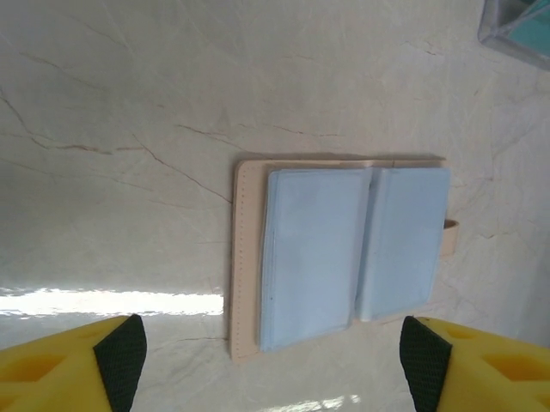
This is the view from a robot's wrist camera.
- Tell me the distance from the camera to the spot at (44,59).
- 0.109 meters
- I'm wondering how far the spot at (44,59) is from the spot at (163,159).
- 0.050 meters
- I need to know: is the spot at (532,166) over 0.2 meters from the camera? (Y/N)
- Y
